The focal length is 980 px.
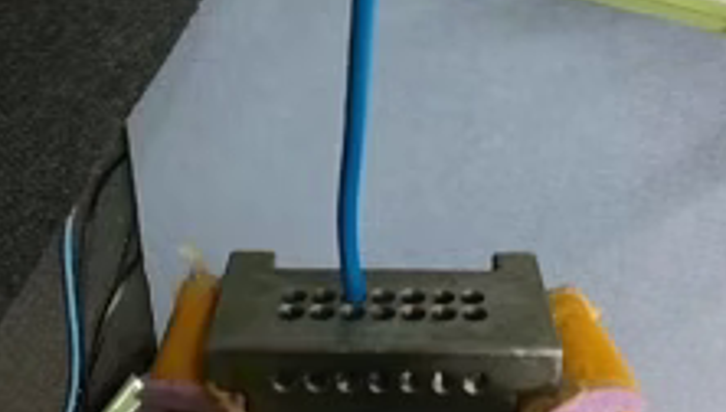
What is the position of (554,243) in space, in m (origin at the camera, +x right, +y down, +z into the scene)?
(0.149, 0.029, 0.766)

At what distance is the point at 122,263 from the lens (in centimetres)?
91.5

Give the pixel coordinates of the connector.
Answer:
(384, 318)

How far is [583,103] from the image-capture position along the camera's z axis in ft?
2.274

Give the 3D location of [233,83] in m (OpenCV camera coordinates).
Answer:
(-0.103, -0.098, 0.784)

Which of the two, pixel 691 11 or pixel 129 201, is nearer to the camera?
pixel 691 11

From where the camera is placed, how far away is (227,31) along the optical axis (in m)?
0.758

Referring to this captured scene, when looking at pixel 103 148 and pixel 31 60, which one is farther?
pixel 103 148

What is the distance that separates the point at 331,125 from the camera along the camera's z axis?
77.5 cm

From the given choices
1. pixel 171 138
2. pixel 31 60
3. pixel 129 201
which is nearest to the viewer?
pixel 31 60

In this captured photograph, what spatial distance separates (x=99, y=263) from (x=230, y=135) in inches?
7.25

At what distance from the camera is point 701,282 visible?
0.741 m

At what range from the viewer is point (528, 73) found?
695mm

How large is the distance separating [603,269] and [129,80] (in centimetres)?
40.0

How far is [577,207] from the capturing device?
742 millimetres

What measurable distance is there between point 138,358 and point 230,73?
343 mm

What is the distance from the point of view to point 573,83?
0.687 meters

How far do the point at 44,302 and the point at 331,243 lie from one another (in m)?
0.250
